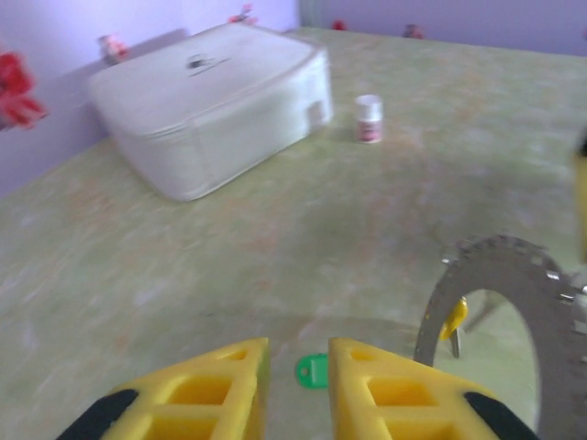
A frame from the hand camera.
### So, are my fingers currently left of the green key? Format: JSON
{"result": true}

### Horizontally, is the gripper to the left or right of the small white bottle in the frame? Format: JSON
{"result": "left"}

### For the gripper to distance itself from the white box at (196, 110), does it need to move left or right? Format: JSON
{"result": "right"}

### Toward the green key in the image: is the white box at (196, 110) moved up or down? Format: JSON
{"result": "down"}

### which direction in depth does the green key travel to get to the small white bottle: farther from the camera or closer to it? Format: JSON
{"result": "farther"}

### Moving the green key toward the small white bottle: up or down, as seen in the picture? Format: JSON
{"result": "up"}

